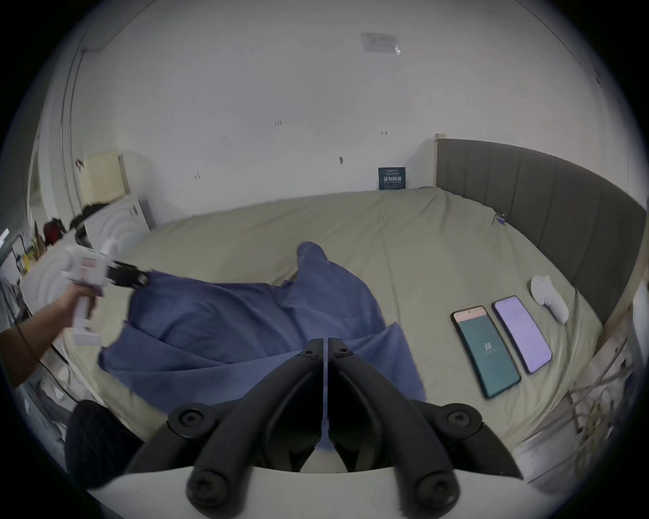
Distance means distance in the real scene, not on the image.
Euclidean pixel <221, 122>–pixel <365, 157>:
37 in
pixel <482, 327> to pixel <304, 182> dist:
44 in
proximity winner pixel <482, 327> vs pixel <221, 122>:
pixel <482, 327>
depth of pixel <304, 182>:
44 in
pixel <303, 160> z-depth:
41 in
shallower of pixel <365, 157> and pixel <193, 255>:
pixel <193, 255>
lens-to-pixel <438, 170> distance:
36 in
